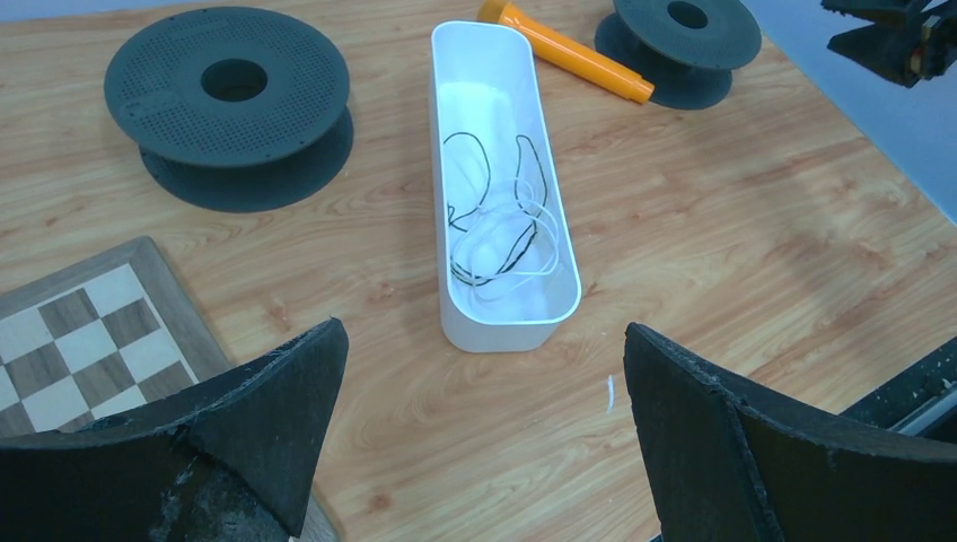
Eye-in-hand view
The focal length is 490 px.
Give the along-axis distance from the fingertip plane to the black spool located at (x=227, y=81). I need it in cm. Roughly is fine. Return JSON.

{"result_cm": 34}

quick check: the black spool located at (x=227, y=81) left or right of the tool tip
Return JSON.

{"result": "left"}

